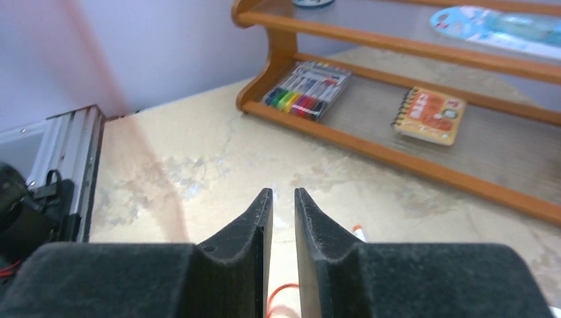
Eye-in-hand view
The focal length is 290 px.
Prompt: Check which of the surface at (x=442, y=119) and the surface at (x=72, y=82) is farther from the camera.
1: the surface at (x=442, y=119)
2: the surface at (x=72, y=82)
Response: 2: the surface at (x=72, y=82)

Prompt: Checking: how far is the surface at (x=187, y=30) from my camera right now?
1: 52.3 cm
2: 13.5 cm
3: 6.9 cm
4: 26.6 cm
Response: 1: 52.3 cm

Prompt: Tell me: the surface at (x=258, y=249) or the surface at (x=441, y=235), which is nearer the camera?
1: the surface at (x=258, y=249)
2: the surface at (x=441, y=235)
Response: 1: the surface at (x=258, y=249)

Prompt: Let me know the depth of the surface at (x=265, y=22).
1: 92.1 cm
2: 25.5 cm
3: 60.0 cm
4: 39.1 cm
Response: 4: 39.1 cm

